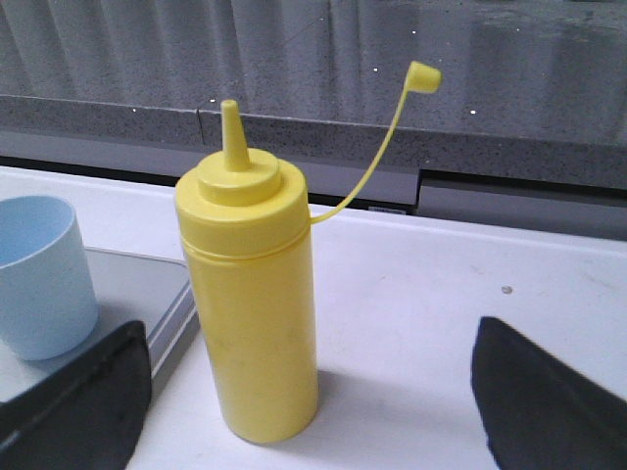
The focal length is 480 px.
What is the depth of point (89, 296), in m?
0.310
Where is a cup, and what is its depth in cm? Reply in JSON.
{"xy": [49, 307], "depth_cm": 27.8}
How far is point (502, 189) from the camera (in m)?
0.462
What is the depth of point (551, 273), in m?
0.404
